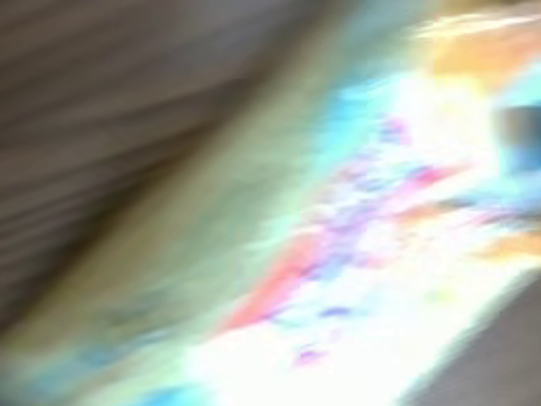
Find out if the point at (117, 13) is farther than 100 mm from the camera yep
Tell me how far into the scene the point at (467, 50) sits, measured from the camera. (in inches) The point at (467, 50) sits 8.2 in from the camera.
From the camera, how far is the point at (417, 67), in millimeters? The distance between the lens and the point at (417, 67) is 208 mm.
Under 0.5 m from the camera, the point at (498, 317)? yep
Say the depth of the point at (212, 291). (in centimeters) The camera is separated from the point at (212, 291) by 22.4 cm.
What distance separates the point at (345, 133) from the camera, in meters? Measured from the camera, the point at (345, 133) is 0.212 m away.
